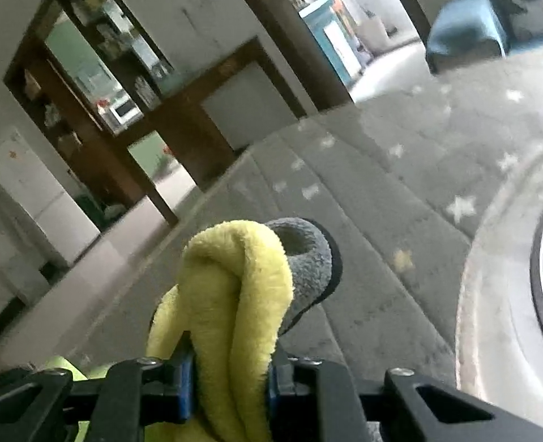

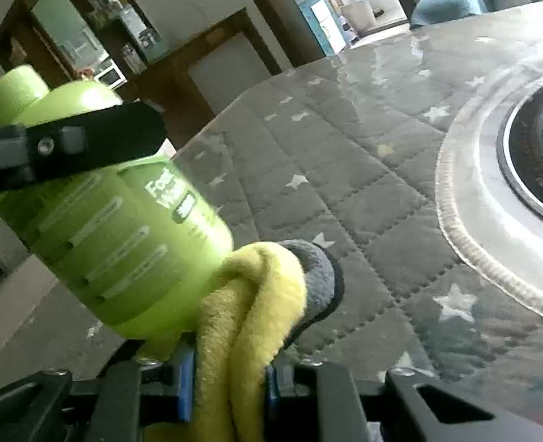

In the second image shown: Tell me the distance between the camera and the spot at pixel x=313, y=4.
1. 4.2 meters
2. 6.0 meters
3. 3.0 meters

3.

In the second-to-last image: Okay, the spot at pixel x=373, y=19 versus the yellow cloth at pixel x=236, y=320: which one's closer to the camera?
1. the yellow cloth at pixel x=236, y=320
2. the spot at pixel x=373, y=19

1.

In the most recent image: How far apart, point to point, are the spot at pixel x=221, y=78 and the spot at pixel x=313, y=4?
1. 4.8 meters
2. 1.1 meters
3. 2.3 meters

2.

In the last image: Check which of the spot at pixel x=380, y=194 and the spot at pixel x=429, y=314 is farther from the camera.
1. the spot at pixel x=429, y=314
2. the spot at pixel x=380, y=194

2.

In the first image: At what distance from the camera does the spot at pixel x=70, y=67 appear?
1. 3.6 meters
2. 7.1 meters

1.

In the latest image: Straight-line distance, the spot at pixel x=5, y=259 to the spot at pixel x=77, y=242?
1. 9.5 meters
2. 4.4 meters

2.

